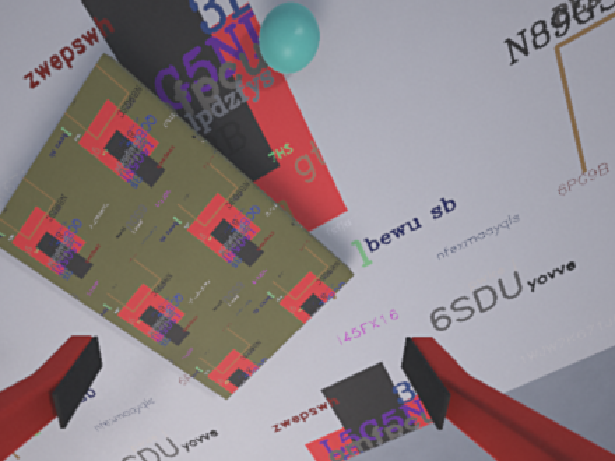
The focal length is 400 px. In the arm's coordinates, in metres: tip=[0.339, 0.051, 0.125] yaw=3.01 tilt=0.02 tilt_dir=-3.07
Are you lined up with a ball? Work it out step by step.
Ball: at (290, 38)
Spot straight below the gripper: (247, 239)
Error right in the picture ≈ 0.021 m
Error up in the picture ≈ 0.107 m
Picture right, in the arm's axes = (cos(yaw), sin(yaw)) = (cos(3.01), sin(3.01)) = (-0.991, 0.131)
Picture up, in the arm's axes = (-sin(yaw), cos(yaw)) = (-0.131, -0.991)
Move = error right × picture right + error up × picture up = 0.021 × (-0.991, 0.131) + 0.107 × (-0.131, -0.991) = (-0.035, -0.103) m
New position = tip + move = (0.339, 0.051) + (-0.035, -0.103) = (0.304, -0.052) m
Length of the move = √((-0.035)² + (-0.103)²) = 0.109 m
Lined up (within 0.02 m)? 0.109 ≥ 0.02, so no
